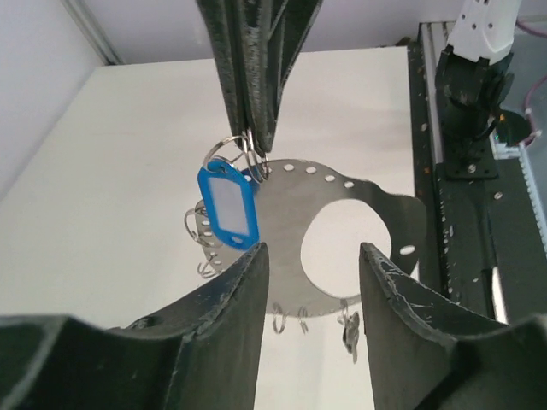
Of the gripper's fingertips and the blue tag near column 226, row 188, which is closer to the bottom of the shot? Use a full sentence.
The gripper's fingertips are closer to the bottom edge than the blue tag near column 226, row 188.

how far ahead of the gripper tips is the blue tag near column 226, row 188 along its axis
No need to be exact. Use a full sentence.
In the pointing direction, the distance still to close between the jaws and the blue tag near column 226, row 188 is 0.01 m.

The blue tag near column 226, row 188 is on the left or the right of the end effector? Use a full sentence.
To reach the blue tag near column 226, row 188, the hand has to go left.

